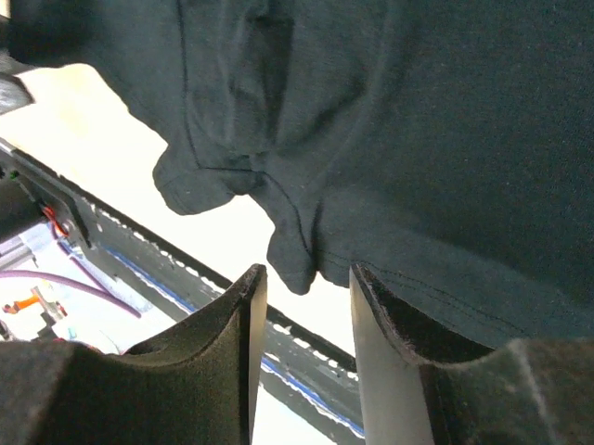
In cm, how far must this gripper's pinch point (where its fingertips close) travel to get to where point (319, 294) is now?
8.7

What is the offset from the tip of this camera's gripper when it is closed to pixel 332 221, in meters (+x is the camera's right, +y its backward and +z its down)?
(0.012, -0.029, -0.018)

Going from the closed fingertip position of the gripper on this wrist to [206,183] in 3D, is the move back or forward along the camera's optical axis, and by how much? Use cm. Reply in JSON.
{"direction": "forward", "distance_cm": 5.5}

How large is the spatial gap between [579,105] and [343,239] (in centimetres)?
10.3

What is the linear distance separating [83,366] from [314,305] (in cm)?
21.4

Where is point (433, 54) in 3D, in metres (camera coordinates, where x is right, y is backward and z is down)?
(0.039, -0.114, -0.048)

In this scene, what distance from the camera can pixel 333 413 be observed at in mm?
300

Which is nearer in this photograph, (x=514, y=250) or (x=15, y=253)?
(x=514, y=250)

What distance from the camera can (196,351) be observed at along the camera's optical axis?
7.0 centimetres

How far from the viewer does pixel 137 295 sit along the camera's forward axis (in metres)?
0.468

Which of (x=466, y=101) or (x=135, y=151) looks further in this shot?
(x=135, y=151)

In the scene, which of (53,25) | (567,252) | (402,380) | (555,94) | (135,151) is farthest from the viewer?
(135,151)

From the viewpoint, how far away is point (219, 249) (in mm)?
285

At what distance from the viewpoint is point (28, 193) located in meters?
0.464

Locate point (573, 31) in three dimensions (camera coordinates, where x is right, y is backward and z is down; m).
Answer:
(0.065, -0.092, -0.045)

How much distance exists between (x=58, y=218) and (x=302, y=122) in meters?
0.430

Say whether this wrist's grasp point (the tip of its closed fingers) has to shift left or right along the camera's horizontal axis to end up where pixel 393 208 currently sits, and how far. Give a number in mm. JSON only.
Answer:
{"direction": "right", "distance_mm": 33}

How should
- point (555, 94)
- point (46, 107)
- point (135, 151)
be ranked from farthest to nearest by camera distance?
point (46, 107)
point (135, 151)
point (555, 94)

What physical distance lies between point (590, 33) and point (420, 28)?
0.134 feet

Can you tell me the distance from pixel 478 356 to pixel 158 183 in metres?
0.199

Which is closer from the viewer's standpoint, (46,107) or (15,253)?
(46,107)

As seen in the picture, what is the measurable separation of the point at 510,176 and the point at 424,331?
65mm

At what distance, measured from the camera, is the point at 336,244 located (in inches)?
7.28

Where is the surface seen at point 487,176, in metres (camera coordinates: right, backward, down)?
(0.060, -0.124, -0.014)

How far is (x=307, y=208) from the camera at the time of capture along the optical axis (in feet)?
0.594

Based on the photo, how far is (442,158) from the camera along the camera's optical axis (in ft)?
0.428

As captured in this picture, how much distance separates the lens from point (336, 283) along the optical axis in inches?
8.09
